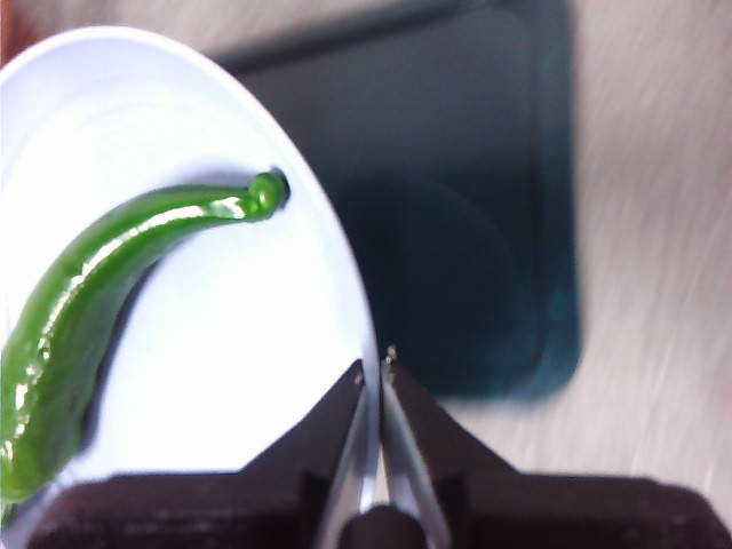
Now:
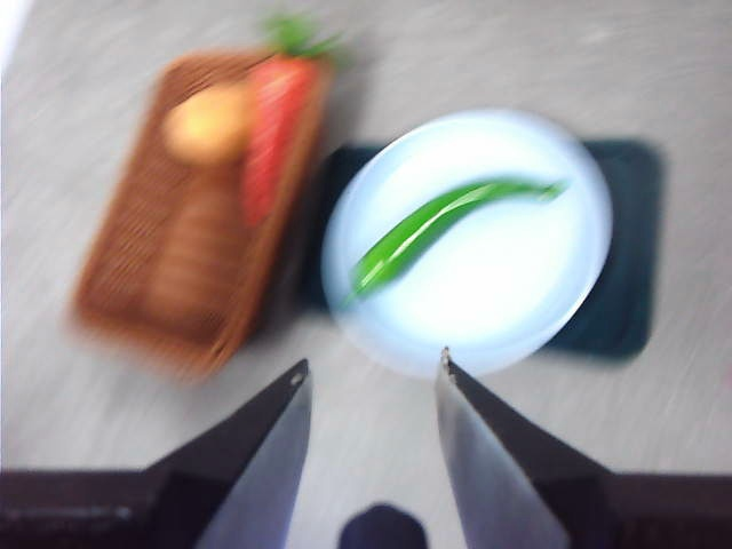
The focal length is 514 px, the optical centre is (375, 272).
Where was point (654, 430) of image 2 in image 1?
hidden
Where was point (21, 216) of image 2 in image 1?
out of view
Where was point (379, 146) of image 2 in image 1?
hidden
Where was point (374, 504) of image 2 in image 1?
out of view
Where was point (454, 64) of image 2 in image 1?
out of view
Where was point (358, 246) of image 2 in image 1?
hidden
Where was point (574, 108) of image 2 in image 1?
out of view
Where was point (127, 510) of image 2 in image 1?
on the gripper
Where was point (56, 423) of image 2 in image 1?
out of view
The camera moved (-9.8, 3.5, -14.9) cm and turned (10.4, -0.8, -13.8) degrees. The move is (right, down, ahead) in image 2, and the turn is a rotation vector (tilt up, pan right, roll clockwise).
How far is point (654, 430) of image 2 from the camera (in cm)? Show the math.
Same point in image 1: hidden, so can't triangulate
Depth by eye ~ 30.9 cm
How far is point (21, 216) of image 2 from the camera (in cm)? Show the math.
Same point in image 1: out of view, so can't triangulate
Depth by eye ~ 62.5 cm
